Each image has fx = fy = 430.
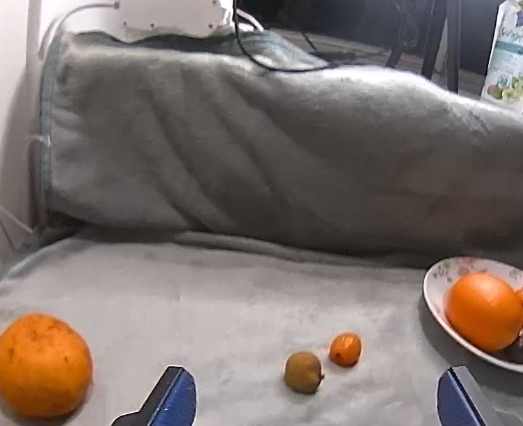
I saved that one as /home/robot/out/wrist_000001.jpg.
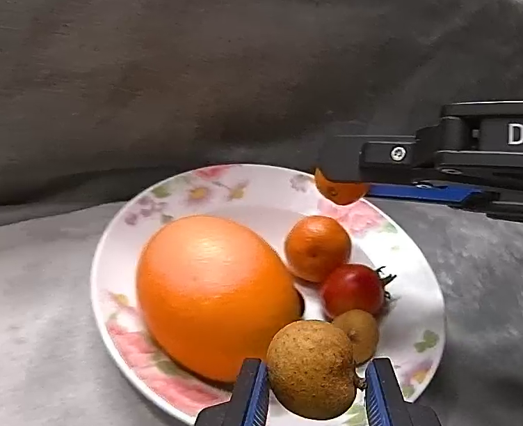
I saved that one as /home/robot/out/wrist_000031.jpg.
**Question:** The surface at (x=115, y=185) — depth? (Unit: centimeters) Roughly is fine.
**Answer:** Measured from the camera, the surface at (x=115, y=185) is 27 cm away.

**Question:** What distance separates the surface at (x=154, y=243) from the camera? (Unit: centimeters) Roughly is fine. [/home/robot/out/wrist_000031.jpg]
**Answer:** The range from the camera to the surface at (x=154, y=243) is 17 cm.

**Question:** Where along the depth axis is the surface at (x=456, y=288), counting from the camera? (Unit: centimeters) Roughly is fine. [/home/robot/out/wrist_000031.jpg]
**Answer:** The range from the camera to the surface at (x=456, y=288) is 26 cm.

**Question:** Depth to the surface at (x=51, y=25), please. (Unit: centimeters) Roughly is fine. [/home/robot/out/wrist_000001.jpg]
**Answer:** The camera sees the surface at (x=51, y=25) at a depth of 39 cm.

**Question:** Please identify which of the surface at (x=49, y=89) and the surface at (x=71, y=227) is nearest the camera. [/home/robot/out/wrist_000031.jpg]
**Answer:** In the depth comparison of the surface at (x=49, y=89) and the surface at (x=71, y=227), the closer one is the surface at (x=49, y=89).

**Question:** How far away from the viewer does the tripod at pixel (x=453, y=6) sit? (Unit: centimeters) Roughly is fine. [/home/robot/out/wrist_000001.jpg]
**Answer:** The photo places the tripod at pixel (x=453, y=6) at a depth of 45 cm.

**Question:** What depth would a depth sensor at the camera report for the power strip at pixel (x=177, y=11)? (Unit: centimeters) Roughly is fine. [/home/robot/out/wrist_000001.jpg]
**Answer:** The camera sees the power strip at pixel (x=177, y=11) at a depth of 39 cm.

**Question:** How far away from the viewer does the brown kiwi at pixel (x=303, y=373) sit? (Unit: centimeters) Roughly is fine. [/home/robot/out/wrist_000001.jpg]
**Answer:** The range from the camera to the brown kiwi at pixel (x=303, y=373) is 28 cm.

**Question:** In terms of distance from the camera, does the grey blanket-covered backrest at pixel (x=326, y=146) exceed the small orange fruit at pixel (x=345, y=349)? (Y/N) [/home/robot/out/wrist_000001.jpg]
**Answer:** Y

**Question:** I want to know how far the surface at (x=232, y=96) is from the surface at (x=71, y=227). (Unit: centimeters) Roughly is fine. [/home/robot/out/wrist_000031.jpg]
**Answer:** distance from the surface at (x=232, y=96) to the surface at (x=71, y=227) is roughly 13 cm

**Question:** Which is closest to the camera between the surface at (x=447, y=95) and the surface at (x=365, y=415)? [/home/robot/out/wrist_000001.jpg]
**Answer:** From the camera's viewpoint, the closer of the surface at (x=447, y=95) and the surface at (x=365, y=415) is the surface at (x=365, y=415).

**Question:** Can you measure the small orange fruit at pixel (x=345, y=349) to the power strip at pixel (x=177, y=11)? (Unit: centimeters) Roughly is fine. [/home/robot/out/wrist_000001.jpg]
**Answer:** As the crow flies, the small orange fruit at pixel (x=345, y=349) to the power strip at pixel (x=177, y=11) is 35 cm.

